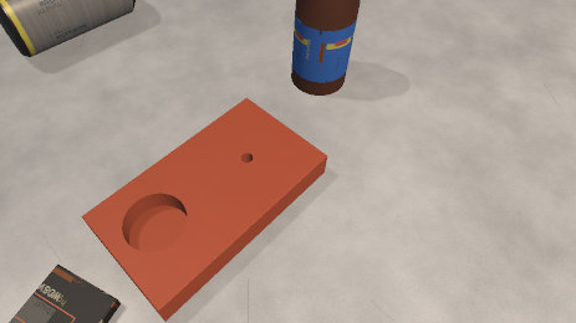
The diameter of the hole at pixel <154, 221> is 3.9 centimeters.
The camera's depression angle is 55 degrees.
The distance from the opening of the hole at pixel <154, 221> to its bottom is 1.6 centimeters.
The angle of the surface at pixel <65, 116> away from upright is 90 degrees.
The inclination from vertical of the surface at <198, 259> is 90 degrees.
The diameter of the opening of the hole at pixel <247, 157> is 0.8 centimeters.
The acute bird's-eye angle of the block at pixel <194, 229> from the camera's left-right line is 48 degrees.
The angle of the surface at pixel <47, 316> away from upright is 90 degrees.
